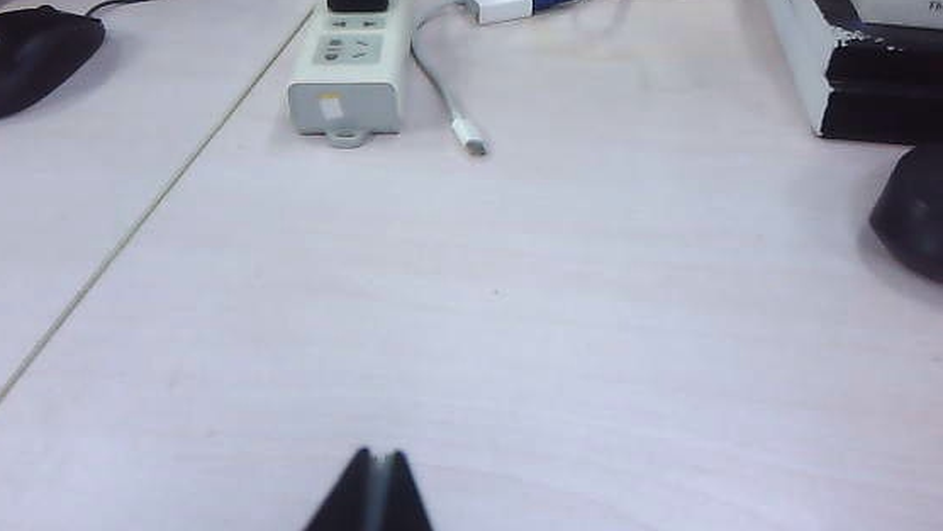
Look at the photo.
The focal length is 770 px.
distance from camera to the black mouse seen at (x=5, y=60)? Report lengths in mm. 252
how far sideways is the black mouse seen at (x=5, y=60) from the tool tip
Report lengths in mm. left: 139
